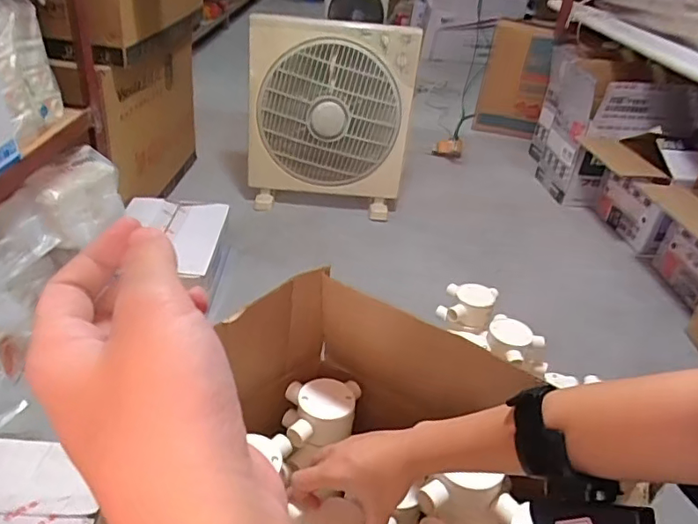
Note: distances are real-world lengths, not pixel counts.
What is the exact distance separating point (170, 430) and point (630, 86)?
1.410 meters

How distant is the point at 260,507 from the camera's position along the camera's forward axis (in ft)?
0.412

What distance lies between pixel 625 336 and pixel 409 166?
753 millimetres

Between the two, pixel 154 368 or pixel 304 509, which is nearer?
pixel 154 368

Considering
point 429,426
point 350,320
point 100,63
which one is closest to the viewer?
point 429,426

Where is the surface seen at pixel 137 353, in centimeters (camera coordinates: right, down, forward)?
(-5.2, 2.2, 12.8)

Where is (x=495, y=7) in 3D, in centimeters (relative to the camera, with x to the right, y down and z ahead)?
(59.9, -104.7, 228.7)

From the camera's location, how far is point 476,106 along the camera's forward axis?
1846 mm

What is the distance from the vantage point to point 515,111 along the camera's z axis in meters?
1.874

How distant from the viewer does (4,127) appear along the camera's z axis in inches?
25.17

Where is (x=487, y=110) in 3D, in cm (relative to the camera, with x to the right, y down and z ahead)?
(46.6, -51.1, 186.4)

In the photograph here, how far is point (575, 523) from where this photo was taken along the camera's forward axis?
1.151 feet

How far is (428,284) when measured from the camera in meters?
1.235

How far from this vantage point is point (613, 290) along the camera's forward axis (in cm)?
119.1

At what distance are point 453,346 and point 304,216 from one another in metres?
0.842

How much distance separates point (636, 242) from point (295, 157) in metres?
0.826

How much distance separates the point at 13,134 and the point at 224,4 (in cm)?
210.9

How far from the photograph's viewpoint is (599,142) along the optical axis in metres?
1.360

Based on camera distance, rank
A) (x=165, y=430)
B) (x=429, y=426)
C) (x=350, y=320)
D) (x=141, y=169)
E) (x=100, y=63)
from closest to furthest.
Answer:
(x=165, y=430) < (x=429, y=426) < (x=350, y=320) < (x=100, y=63) < (x=141, y=169)

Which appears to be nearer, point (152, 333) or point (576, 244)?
point (152, 333)

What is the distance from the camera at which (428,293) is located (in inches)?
48.33

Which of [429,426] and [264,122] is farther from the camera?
[264,122]

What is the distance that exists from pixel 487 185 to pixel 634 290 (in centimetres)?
50.8
